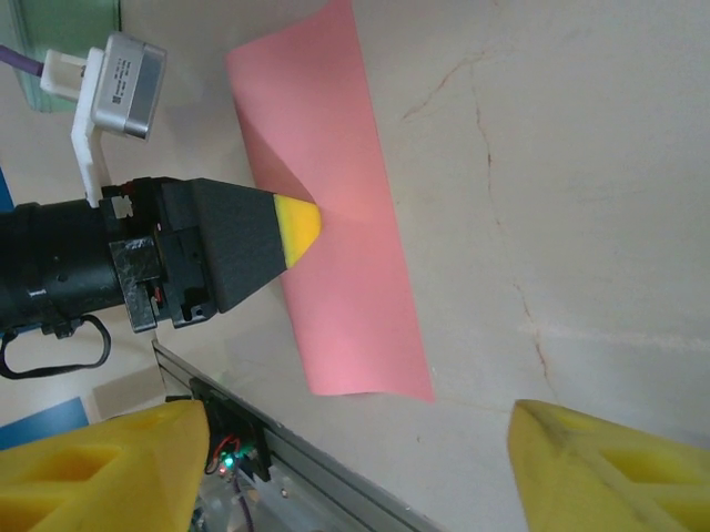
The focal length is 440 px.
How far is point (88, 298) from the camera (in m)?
0.20
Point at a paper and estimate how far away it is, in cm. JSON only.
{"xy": [355, 300], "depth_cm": 24.4}
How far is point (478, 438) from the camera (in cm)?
19.8
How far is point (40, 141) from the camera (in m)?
0.65
